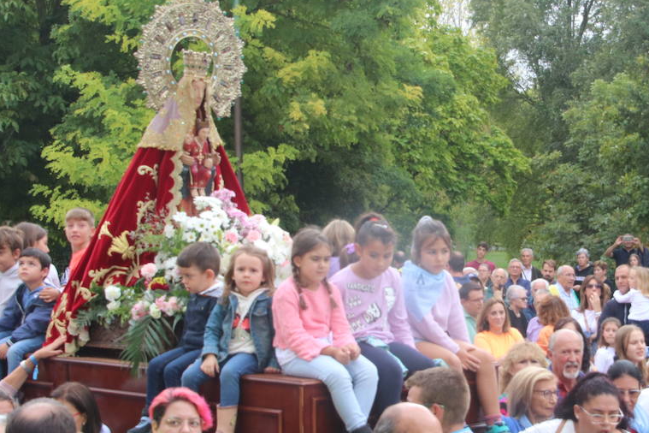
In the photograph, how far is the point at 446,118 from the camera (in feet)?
103

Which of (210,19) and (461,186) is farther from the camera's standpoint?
(461,186)

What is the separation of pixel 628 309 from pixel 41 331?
6649mm

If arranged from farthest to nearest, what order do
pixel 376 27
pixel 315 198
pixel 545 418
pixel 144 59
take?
pixel 315 198 → pixel 376 27 → pixel 144 59 → pixel 545 418

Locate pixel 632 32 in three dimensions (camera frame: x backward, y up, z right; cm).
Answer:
(-2782, 455, 761)

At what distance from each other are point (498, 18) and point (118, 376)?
1417 inches

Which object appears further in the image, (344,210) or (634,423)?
(344,210)

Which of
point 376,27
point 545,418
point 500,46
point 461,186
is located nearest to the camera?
point 545,418

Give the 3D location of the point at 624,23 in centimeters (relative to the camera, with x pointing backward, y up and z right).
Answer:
(-2813, 481, 749)

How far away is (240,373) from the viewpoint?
7.09 m

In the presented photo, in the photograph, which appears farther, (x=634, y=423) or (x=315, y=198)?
(x=315, y=198)

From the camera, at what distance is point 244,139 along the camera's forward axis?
20.9 metres

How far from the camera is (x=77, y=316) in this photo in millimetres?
8632

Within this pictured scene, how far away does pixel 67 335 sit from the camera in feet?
28.3

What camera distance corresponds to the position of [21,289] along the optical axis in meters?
9.16

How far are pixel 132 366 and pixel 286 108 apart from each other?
12401mm

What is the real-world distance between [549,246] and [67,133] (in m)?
18.6

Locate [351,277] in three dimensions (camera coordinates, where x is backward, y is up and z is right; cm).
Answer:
(-745, -40, 18)

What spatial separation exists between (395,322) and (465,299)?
255cm

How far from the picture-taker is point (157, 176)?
346 inches

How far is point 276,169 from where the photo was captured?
19.7 metres

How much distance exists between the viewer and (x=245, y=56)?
766 inches

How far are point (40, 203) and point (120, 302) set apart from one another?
50.9ft
